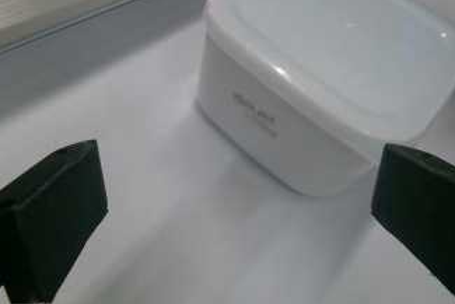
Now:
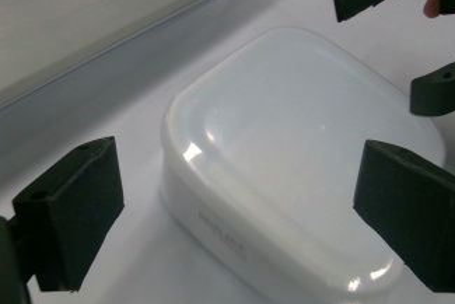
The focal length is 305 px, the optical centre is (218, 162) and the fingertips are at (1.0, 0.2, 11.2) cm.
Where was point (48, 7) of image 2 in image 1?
out of view
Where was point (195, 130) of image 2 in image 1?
[233, 11]
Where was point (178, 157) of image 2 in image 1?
[218, 28]
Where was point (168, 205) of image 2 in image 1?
[202, 104]
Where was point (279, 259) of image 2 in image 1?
[309, 111]
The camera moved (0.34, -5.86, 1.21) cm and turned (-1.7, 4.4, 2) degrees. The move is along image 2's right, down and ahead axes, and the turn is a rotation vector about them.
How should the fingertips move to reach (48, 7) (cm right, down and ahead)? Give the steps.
In image 1: out of view, so can't triangulate
Depth by eye ≈ 20.4 cm
Right of the camera ≈ -11.5 cm
Down from the camera ≈ -10.5 cm
From the fingertips = (right, down, depth) - fingertips = (-11.5, -10.5, 20.4) - (1.0, 0.2, 11.2) = (-12.5, -10.7, 9.2) cm
Would closing now pinch that exact spot? no
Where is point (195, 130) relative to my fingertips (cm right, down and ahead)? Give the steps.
In image 1: (233, 11)
Lens distortion: small
With the camera's turn undone = (233, 11) rotated by (1.7, -4.4, -2) degrees = (204, 0)
Parallax in y = 0 - 130 = -130 px
Pixels from centre = 0 - 162 = -162 px
Depth = (focal length · move down - pixels from centre · move ahead) / parallax = (305 · (-5.86) - (-162) · 1.21) / (-130) = (-1787.3 - (-196.02)) / (-130) = -1591.28 / (-130) = 12.2 cm
Right of the camera = (x - centre x) · depth / focal length = (195 - 218) · 12.2 / 305 = -0.9 cm
Down from the camera = (y - centre y) · depth / focal length = (130 - 162) · 12.2 / 305 = -1.3 cm
From the fingertips = (right, down, depth) - fingertips = (-0.9, -1.3, 12.2) - (1.0, 0.2, 11.2) = (-1.9, -1.5, 1.0) cm
Would closing now pinch that exact spot? maybe
